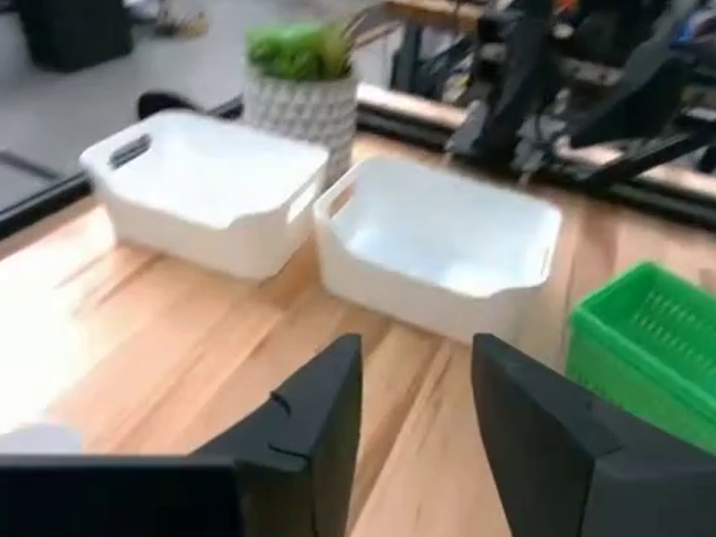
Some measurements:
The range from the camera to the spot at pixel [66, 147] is 225.9 centimeters.
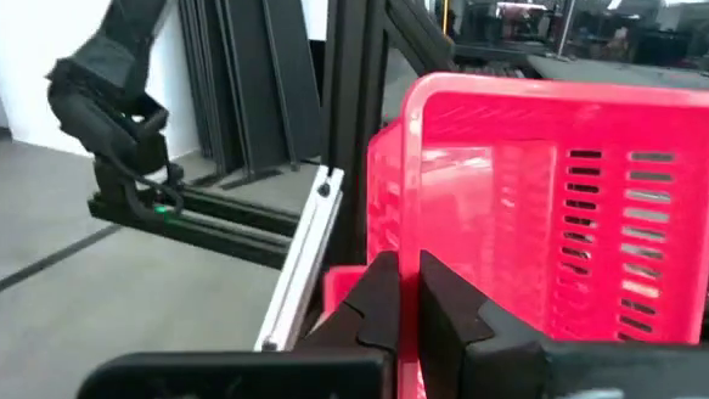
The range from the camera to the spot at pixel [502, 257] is 18.0 centimeters.
